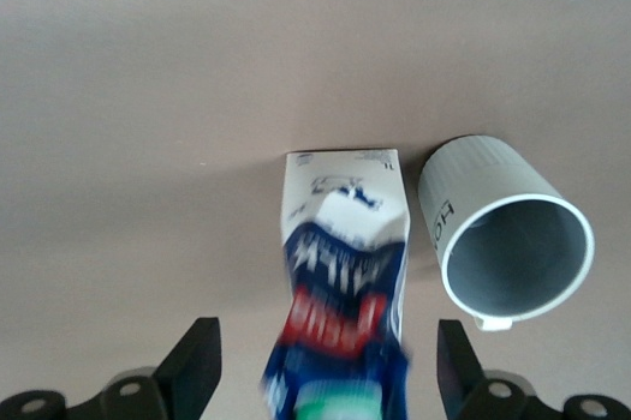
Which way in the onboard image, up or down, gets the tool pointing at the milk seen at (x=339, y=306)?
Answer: up
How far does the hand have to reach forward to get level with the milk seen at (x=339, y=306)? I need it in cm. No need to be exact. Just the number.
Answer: 1
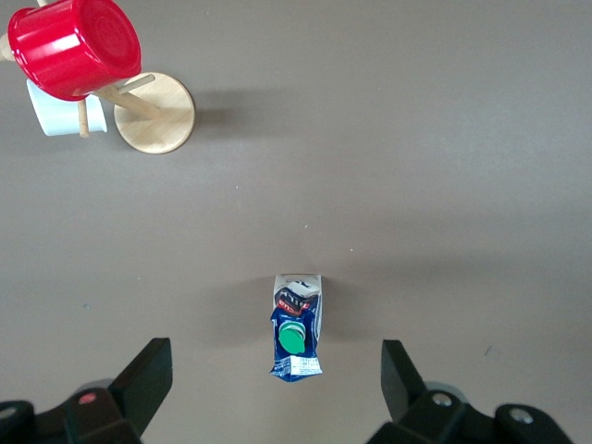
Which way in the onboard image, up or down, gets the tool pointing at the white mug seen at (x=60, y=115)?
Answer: up
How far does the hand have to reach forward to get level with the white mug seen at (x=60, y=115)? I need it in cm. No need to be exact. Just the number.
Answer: 25
